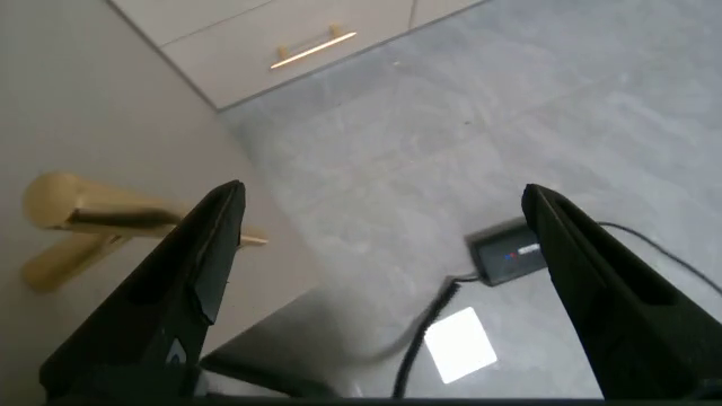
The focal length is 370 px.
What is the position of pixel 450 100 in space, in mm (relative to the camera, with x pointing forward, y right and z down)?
(820, 202, -224)

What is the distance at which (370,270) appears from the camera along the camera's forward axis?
0.761 metres

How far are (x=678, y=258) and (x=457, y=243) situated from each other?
444mm

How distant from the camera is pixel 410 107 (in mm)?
818

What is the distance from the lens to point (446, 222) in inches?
30.50

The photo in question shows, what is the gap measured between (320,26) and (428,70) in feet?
1.102

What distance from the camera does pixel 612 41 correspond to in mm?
834

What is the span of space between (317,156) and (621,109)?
0.669 metres

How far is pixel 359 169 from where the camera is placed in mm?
795

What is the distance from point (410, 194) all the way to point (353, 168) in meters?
0.132

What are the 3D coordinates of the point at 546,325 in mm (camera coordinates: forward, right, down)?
(737, 375, 248)

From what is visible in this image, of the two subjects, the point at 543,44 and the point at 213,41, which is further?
the point at 543,44

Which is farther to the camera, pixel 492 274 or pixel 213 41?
pixel 492 274

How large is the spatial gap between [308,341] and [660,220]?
76.0 cm

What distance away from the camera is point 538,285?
750 millimetres

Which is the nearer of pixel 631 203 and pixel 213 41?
pixel 213 41

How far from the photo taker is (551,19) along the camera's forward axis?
84.7cm

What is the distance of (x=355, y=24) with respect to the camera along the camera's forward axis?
60.8cm

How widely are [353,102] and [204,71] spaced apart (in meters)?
0.345

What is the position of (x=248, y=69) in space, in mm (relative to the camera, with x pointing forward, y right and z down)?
(595, -178, -214)

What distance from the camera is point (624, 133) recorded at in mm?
791
